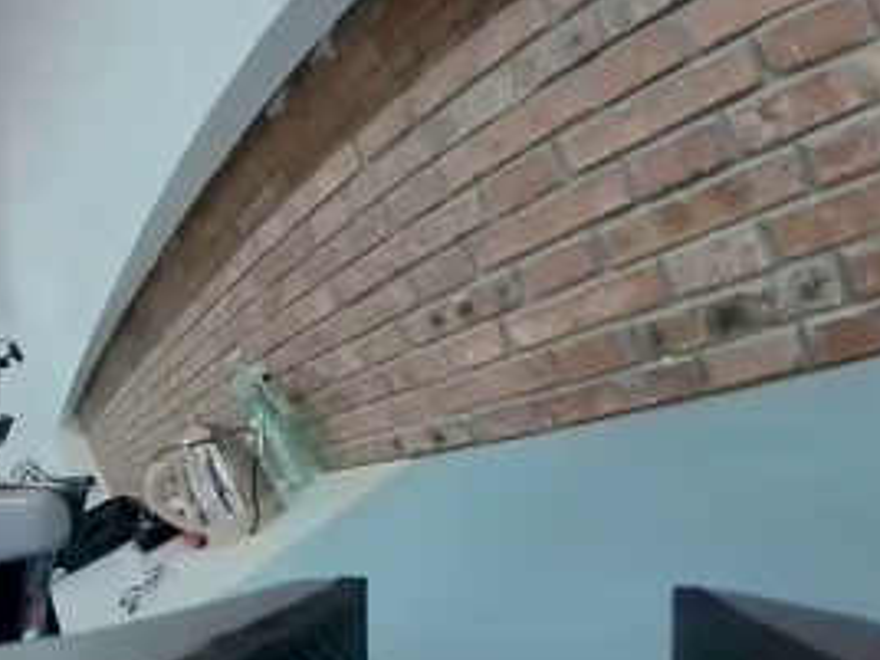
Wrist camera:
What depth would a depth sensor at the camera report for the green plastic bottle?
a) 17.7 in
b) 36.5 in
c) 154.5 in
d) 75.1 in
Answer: b)
